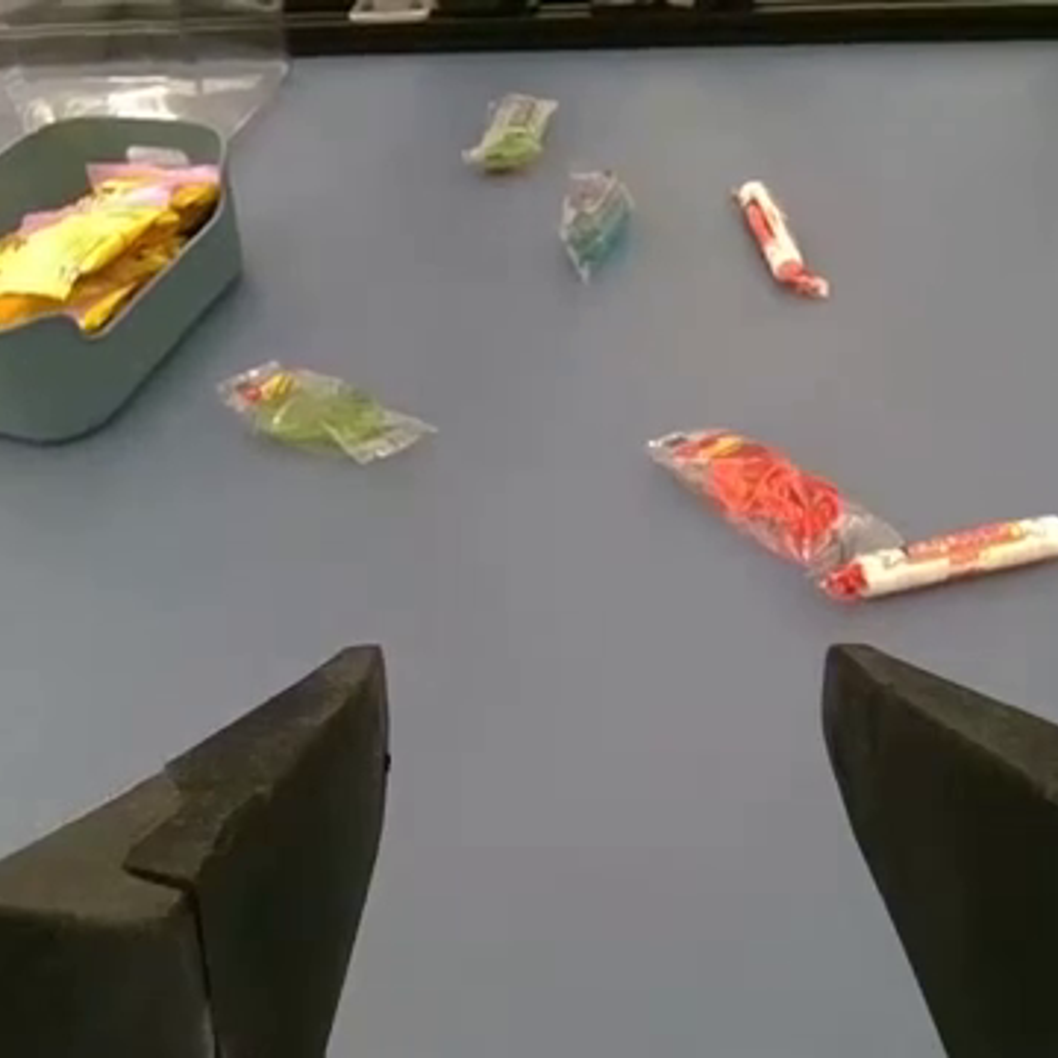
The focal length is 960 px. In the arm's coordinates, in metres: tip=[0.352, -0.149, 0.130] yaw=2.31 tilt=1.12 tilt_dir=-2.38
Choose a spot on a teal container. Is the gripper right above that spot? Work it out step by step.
Teal container: at (42, 280)
Going straight down, the gripper lands at: (592, 1053)
Offset right in the image ≈ -0.188 m
Offset up in the image ≈ 0.242 m
Image right, in the arm's axes = (cos(yaw), sin(yaw)) = (cos(2.31), sin(2.31)) = (-0.674, 0.739)
Image up, in the arm's axes = (-sin(yaw), cos(yaw)) = (-0.739, -0.674)
Move = offset right × image right + offset up × image up = -0.188 × (-0.674, 0.739) + 0.242 × (-0.739, -0.674) = (-0.052, -0.302) m
Target = tip + move = (0.352, -0.149) + (-0.052, -0.302) = (0.300, -0.451) m
Distance to move = √((-0.052)² + (-0.302)²) = 0.306 m
Lined up (within 0.02 m)? 0.306 ≥ 0.02, so no
